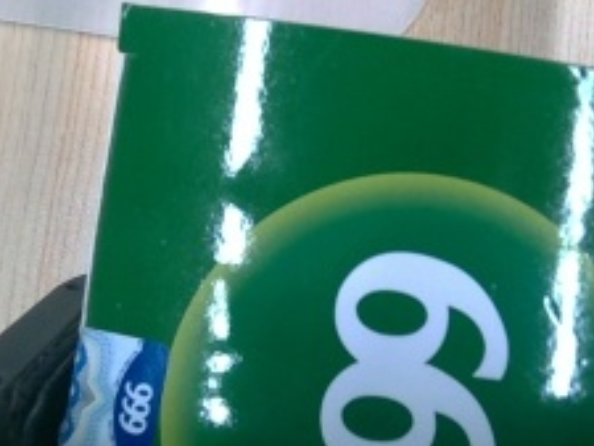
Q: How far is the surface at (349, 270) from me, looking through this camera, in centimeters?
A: 6.6 cm
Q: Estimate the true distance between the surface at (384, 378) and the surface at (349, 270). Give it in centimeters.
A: 1.3 cm
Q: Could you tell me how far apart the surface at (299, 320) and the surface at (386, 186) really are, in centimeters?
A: 1.9 cm
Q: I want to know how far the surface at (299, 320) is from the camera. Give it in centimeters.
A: 6.6 cm
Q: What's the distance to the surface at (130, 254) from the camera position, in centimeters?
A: 6.8 cm
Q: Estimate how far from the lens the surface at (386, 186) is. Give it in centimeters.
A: 6.7 cm
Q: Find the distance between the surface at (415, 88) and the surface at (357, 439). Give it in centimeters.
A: 4.1 cm
